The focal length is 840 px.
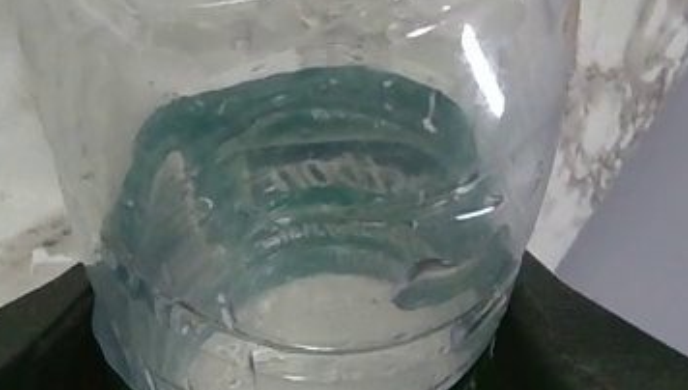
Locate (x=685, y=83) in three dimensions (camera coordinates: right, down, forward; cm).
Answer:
(33.7, -11.0, 81.7)

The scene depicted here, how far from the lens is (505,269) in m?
0.11

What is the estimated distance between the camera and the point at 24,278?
280 mm

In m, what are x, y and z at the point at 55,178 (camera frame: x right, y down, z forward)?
(-0.091, -0.005, 0.265)

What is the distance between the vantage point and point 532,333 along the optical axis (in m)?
0.09

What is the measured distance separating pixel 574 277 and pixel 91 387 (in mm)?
797

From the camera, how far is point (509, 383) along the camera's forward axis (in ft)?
0.33

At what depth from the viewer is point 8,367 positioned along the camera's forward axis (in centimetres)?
8.1

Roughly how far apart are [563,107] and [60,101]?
39.2cm

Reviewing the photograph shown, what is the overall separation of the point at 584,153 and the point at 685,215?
192mm

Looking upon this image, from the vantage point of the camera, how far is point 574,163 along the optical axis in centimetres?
67.6

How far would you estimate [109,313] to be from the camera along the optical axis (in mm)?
105

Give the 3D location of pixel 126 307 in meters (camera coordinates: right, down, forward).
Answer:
(-0.027, 0.014, 0.104)

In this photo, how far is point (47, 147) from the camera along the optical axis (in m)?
0.26

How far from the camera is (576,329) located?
92 millimetres
